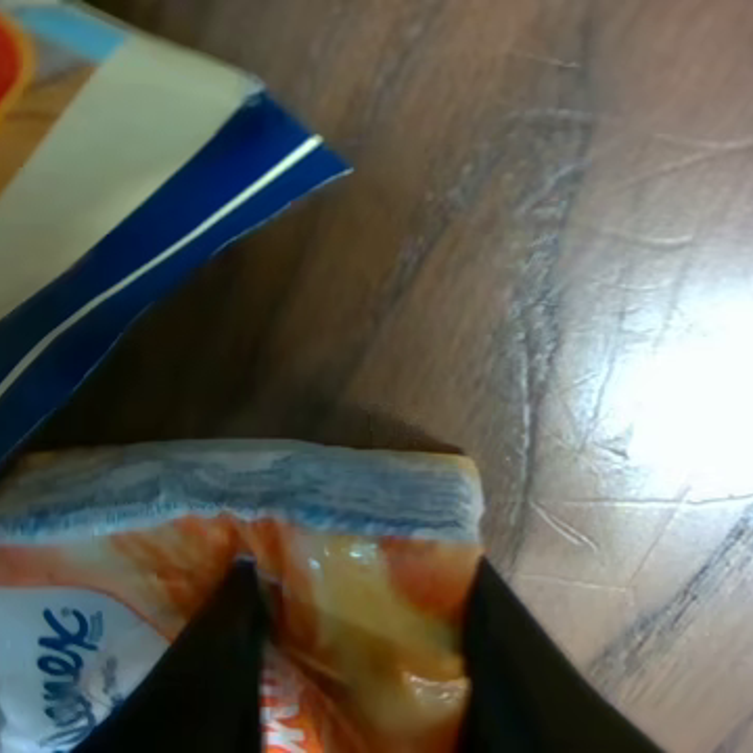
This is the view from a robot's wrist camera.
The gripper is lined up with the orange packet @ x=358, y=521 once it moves 0.001 metres to the right and 0.022 metres up.
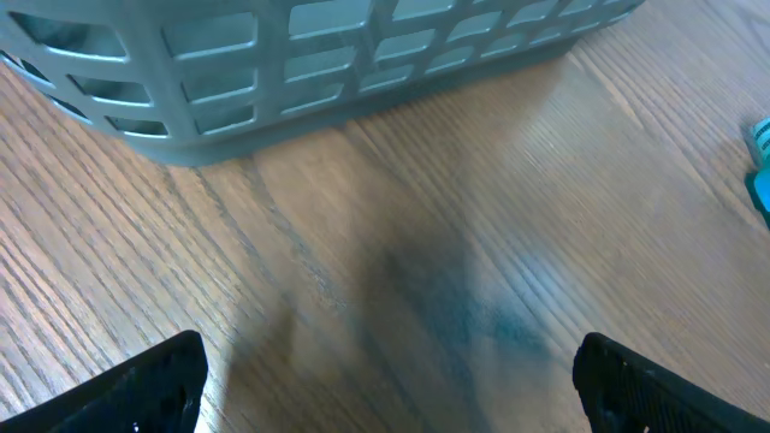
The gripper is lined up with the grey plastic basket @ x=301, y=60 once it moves 0.031 metres to the left and 0.061 metres up.
